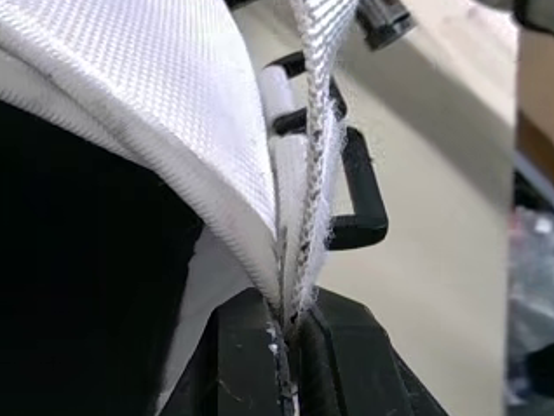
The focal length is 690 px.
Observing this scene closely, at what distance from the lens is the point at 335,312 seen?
0.081m

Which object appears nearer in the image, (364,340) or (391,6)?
(364,340)

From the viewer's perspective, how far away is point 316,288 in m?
0.086

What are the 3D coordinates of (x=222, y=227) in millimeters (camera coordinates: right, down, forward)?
(-7, 2, 85)

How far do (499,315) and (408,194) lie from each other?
0.059 metres

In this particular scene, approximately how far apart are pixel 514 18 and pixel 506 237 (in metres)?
0.092

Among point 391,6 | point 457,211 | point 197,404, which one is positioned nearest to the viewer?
point 197,404

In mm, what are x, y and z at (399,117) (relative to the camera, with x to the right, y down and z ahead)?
(53, -39, 307)

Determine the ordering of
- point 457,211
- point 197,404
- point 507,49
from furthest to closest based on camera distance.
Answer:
point 507,49 → point 457,211 → point 197,404

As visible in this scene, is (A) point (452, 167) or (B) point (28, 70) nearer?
(B) point (28, 70)

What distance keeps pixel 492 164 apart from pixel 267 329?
0.281 meters

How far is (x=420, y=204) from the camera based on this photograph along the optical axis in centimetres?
28.1

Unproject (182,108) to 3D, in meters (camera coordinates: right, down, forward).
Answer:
(-0.012, -0.012, 0.086)

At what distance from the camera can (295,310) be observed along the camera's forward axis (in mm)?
83

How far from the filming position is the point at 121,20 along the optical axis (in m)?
0.089

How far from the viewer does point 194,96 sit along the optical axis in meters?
0.089

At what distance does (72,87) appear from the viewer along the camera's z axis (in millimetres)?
81

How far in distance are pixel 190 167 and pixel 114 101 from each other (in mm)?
12

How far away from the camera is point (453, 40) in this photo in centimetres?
39.1

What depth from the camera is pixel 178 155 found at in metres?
0.083

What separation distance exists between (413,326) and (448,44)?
19.8 centimetres
